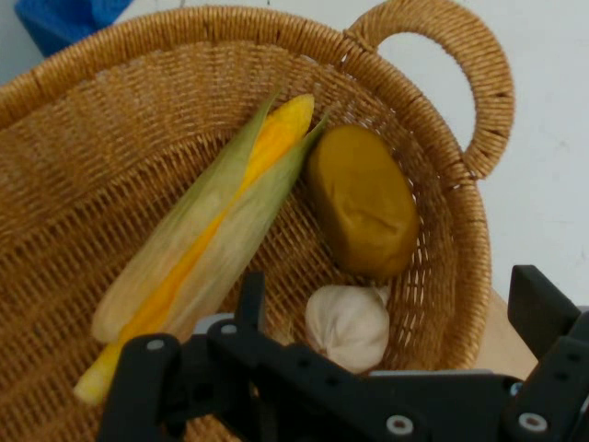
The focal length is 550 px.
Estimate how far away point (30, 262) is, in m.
0.331
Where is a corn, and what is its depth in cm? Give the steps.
Location: (179, 278)
Edge pixels: (83, 399), (312, 109)
Size in pixels = sqrt((312 - 83)^2 + (399 - 109)^2) = 370 px
Physical size: about 20.5 cm
Depth = focal length * physical size / size in pixels = 550 * 20.5 / 370 = 30.5 cm
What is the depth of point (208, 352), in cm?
13.6
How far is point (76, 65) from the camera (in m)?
0.302
